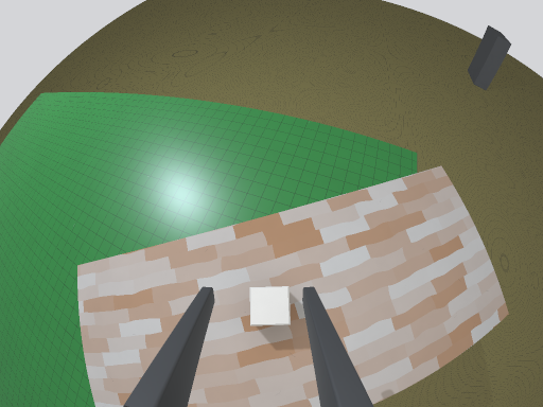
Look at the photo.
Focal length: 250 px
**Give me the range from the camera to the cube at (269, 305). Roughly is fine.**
0.23 meters

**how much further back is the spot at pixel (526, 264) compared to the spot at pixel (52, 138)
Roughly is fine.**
0.45 meters

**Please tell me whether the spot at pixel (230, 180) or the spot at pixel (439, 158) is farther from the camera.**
the spot at pixel (439, 158)

